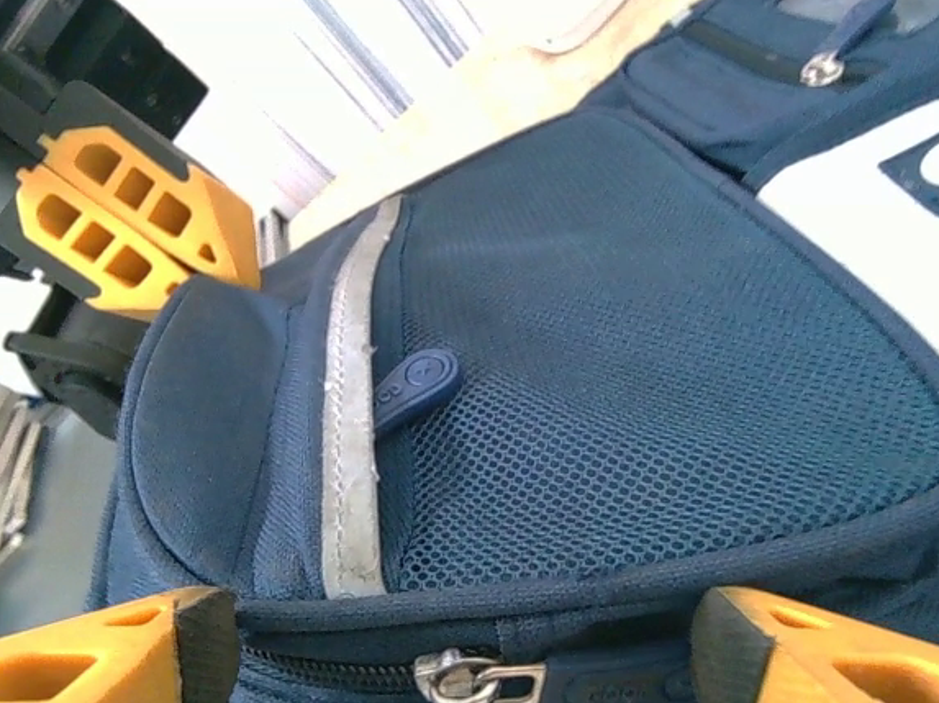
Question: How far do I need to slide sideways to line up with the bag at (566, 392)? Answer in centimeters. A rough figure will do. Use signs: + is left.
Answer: -2

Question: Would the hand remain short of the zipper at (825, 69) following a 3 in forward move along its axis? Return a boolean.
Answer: true

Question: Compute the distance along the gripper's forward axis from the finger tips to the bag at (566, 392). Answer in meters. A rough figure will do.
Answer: 0.04

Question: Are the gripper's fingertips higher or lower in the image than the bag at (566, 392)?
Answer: lower

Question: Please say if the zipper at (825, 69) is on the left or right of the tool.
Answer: right

